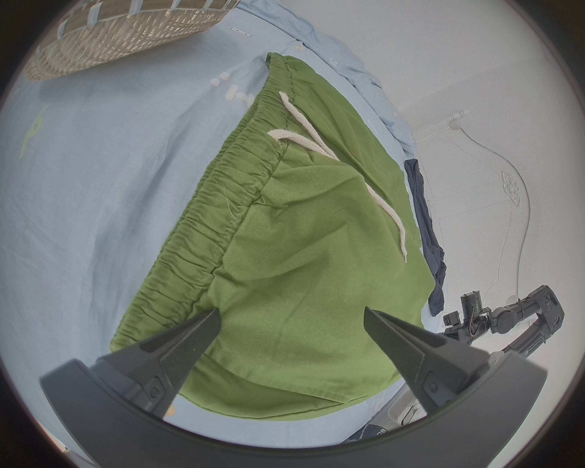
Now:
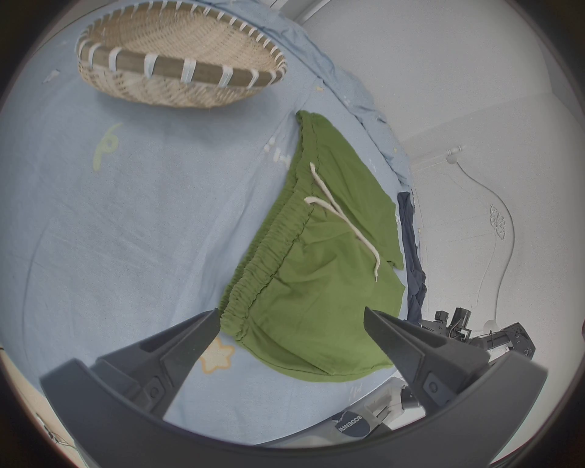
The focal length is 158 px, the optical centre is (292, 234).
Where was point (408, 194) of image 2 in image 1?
[415, 161]
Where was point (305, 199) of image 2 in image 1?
[270, 133]
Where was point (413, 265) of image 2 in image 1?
[429, 240]
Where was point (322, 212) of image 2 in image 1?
[303, 154]
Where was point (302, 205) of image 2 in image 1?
[263, 142]
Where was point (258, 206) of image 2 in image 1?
[193, 155]
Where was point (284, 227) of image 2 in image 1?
[231, 179]
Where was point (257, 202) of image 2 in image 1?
[192, 150]
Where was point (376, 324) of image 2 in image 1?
on the gripper
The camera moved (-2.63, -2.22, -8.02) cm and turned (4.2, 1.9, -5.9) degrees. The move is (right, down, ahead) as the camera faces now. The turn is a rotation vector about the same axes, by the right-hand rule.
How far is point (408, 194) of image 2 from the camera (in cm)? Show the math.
In image 1: (415, 161)
Lens distortion: too large to triangulate
Depth by eye ≈ 62.6 cm
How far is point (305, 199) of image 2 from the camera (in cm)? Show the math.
In image 1: (270, 133)
Lens distortion: too large to triangulate
Depth by eye ≈ 18.4 cm
